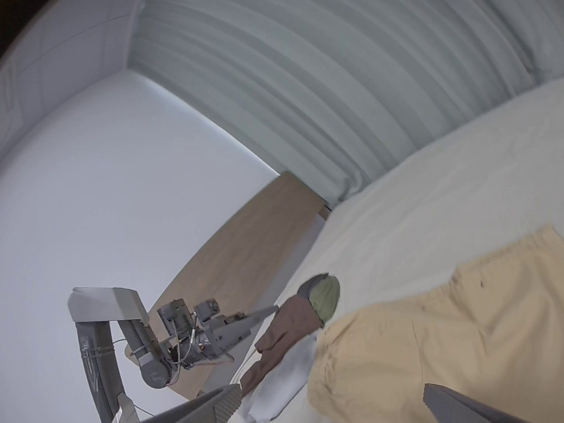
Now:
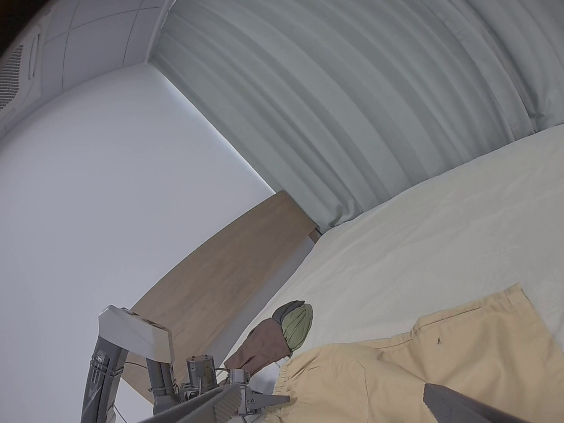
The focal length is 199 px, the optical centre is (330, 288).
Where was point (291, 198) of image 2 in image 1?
[296, 178]
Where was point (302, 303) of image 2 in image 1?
[326, 276]
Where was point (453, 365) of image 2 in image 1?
[500, 304]
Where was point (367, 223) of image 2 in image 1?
[378, 191]
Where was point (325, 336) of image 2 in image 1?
[357, 302]
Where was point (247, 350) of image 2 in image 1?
[276, 328]
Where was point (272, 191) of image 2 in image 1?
[276, 173]
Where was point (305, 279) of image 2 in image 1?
[324, 253]
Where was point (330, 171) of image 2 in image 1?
[333, 144]
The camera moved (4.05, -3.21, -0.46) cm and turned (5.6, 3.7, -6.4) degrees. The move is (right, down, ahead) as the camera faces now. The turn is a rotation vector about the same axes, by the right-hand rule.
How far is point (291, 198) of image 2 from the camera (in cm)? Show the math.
Same point in image 1: (296, 178)
Lens distortion: too large to triangulate
Depth ≈ 139.9 cm
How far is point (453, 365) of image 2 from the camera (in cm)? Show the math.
Same point in image 1: (500, 304)
Lens distortion: too large to triangulate
Depth ≈ 20.9 cm
